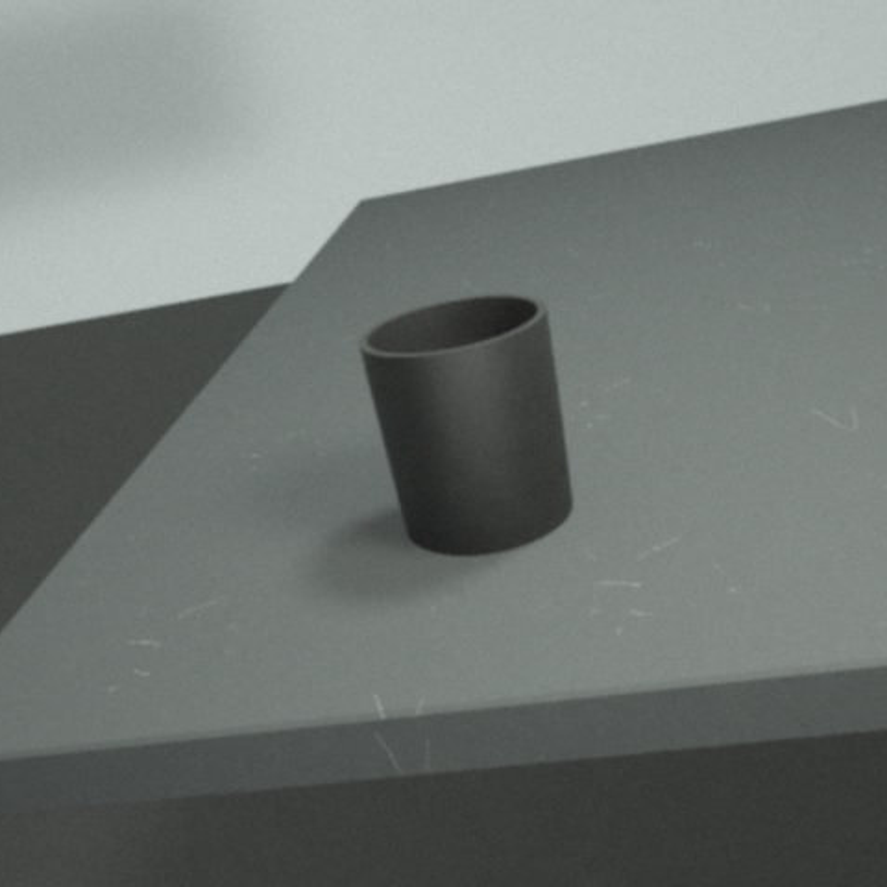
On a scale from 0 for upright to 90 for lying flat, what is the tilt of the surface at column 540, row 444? Roughly 1°
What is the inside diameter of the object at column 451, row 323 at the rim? Roughly 7.9 centimeters
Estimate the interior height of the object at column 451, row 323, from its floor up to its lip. Roughly 9.5 centimeters
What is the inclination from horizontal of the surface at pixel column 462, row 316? Roughly 90°
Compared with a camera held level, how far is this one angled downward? Roughly 22°
